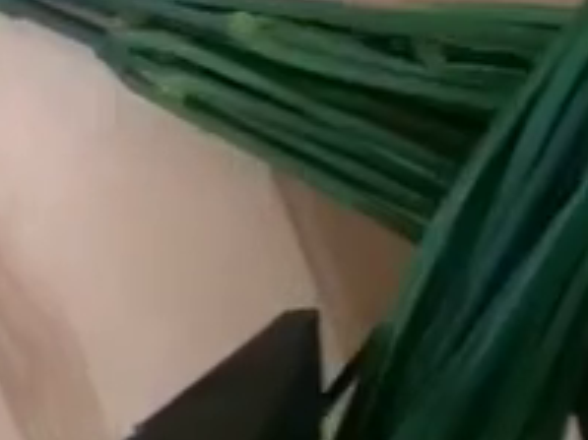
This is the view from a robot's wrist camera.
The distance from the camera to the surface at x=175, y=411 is 8.0 cm.
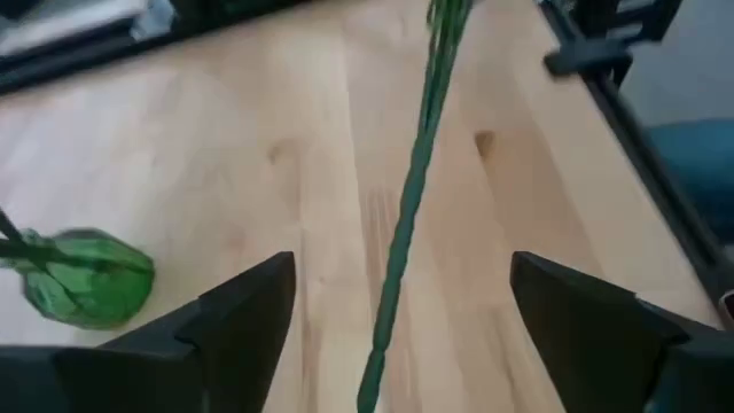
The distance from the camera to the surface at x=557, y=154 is 26.1 cm.
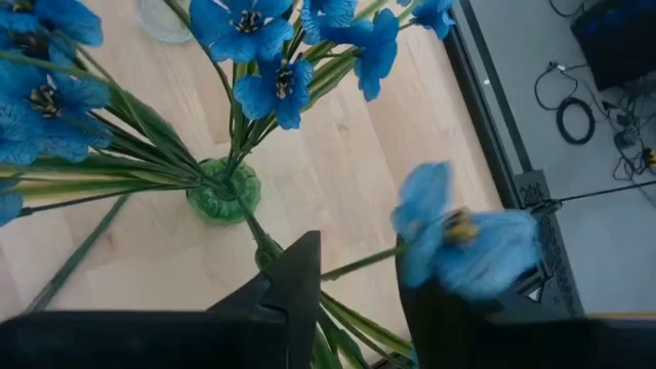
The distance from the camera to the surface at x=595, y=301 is 170.7 cm.
